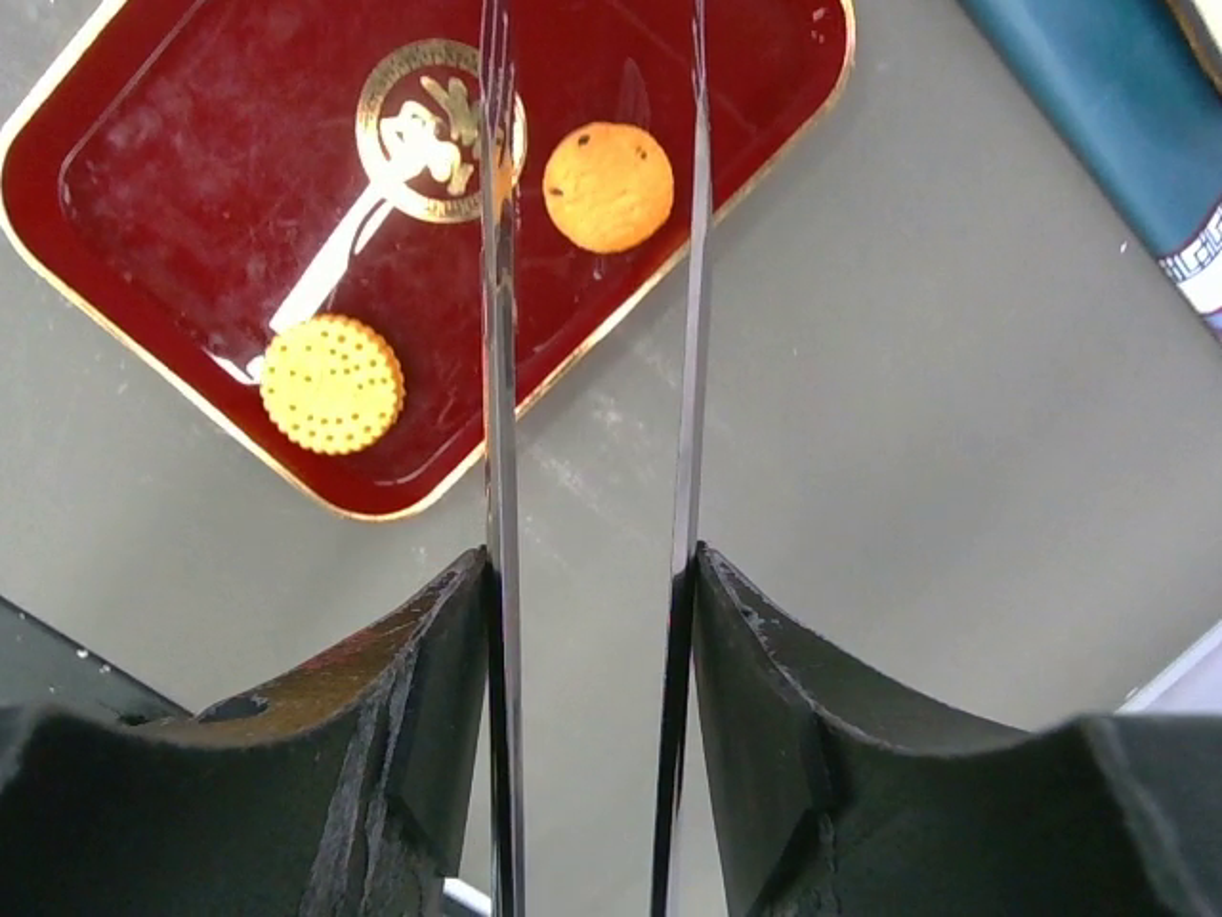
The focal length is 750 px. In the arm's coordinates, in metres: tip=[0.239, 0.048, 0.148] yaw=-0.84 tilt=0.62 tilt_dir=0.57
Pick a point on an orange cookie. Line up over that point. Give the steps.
Orange cookie: pixel (608, 176)
Going straight down, the gripper lands at: (555, 423)
Offset right in the image ≈ 0.018 m
Offset up in the image ≈ 0.086 m
Image right, in the arm's axes = (cos(yaw), sin(yaw)) = (cos(-0.84), sin(-0.84)) = (0.667, -0.745)
Image up, in the arm's axes = (-sin(yaw), cos(yaw)) = (0.745, 0.667)
Move = offset right × image right + offset up × image up = 0.018 × (0.667, -0.745) + 0.086 × (0.745, 0.667) = (0.076, 0.044) m
Target = tip + move = (0.239, 0.048) + (0.076, 0.044) = (0.315, 0.092) m
Length of the move = √(0.076² + 0.044²) = 0.088 m
Already lined up (within 0.02 m)? 0.088 ≥ 0.02, so no
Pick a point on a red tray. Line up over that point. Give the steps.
Red tray: pixel (184, 180)
Going straight down, the gripper lands at: (555, 423)
Offset right in the image ≈ -0.121 m
Offset up in the image ≈ 0.083 m
Image right, in the arm's axes = (cos(yaw), sin(yaw)) = (cos(-0.84), sin(-0.84)) = (0.667, -0.745)
Image up, in the arm's axes = (-sin(yaw), cos(yaw)) = (0.745, 0.667)
Move = offset right × image right + offset up × image up = -0.121 × (0.667, -0.745) + 0.083 × (0.745, 0.667) = (-0.019, 0.146) m
Target = tip + move = (0.239, 0.048) + (-0.019, 0.146) = (0.220, 0.194) m
Length of the move = √((-0.019)² + 0.146²) = 0.147 m
Already lined up (within 0.02 m)? 0.147 ≥ 0.02, so no
